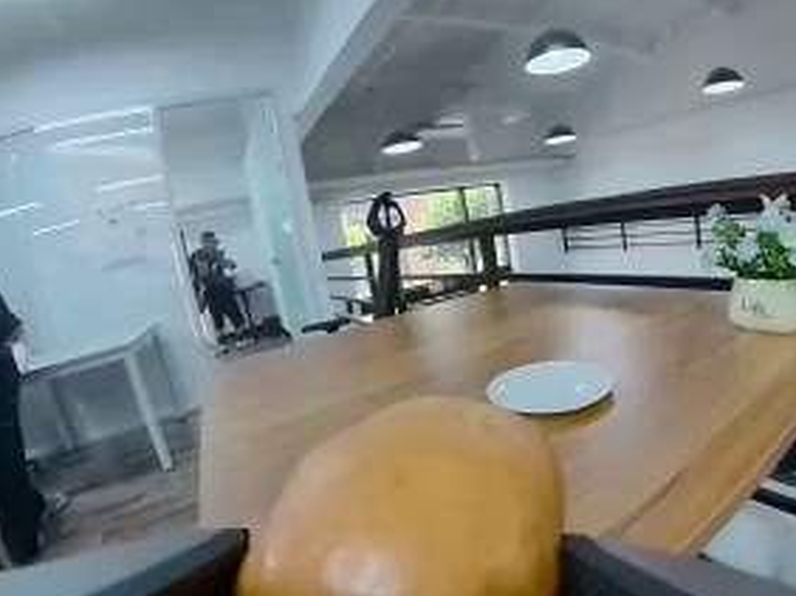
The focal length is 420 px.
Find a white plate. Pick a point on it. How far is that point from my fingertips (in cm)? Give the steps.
Where the fingertips would meet: at (372, 532), depth ≈ 10.7 cm
White plate: at (551, 391), depth ≈ 50.1 cm
Ahead = object depth - fingertip depth = 50.1 - 10.7 = 39.4 cm
Right of the fingertips ≈ 19.5 cm
Down from the fingertips ≈ 1.8 cm
Distance = sqrt(ahead^2 + right^2 + down^2) = sqrt(39.4^2 + 19.5^2 + 1.8^2) = 44.0 cm
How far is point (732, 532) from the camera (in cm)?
87.9
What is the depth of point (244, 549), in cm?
8.0
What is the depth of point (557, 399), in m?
0.48
